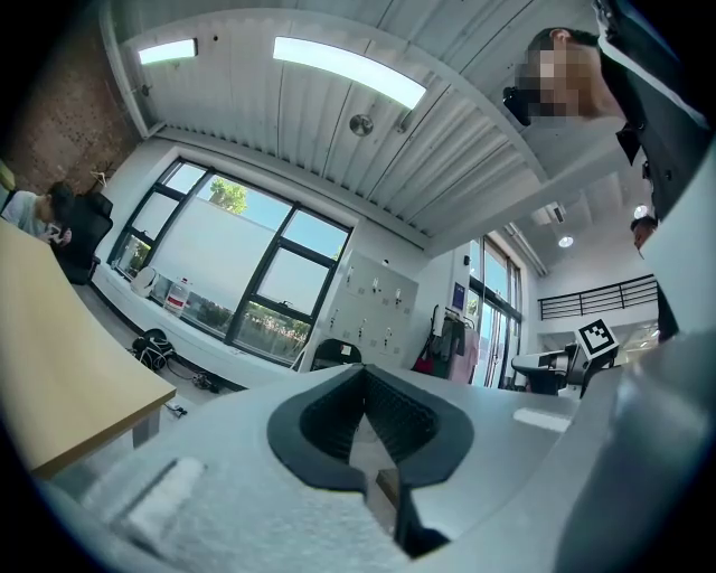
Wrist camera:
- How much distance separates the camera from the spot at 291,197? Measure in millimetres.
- 2282 millimetres
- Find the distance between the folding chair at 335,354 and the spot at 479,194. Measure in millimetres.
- 2352 millimetres
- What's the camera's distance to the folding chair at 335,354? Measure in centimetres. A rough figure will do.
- 139 centimetres
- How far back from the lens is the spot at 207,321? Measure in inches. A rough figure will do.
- 65 inches
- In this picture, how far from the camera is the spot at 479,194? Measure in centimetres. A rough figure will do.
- 163 centimetres
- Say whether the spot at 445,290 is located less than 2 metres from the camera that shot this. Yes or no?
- No
